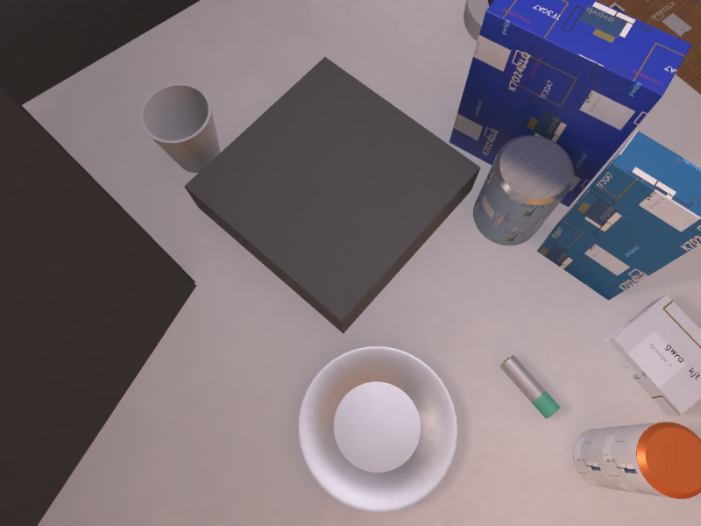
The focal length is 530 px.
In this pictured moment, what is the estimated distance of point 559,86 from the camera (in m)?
0.462

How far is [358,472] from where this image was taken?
505mm

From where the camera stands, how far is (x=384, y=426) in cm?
52.0

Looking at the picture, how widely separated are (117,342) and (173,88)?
275 mm

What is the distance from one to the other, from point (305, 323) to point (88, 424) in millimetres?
226

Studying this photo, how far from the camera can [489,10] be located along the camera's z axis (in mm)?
441

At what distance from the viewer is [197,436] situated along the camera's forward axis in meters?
0.525

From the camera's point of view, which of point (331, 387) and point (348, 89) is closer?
point (331, 387)

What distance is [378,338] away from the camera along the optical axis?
55.3 centimetres

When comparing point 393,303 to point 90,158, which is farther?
point 90,158

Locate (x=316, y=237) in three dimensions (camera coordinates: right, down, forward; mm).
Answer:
(-34, -26, 535)

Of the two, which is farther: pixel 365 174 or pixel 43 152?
pixel 365 174

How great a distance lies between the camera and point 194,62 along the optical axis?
0.678m

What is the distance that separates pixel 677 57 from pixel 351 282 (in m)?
0.331

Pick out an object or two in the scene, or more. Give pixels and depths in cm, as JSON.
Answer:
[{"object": "box", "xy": [563, 80], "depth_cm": 45.4}, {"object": "can", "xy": [641, 458], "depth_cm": 38.6}]

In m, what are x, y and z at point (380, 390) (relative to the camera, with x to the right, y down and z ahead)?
(0.030, 0.128, 0.532)

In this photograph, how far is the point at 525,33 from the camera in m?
0.438

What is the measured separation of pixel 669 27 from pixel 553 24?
4.569 ft
